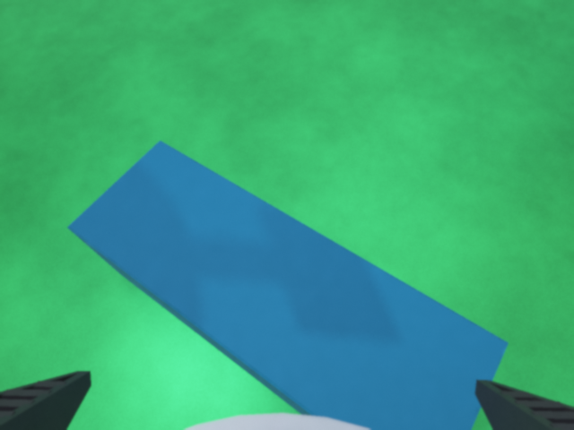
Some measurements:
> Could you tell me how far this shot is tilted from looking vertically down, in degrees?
30
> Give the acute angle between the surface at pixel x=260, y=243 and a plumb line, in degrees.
90
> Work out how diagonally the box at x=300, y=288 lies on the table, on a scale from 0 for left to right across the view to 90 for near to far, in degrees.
35
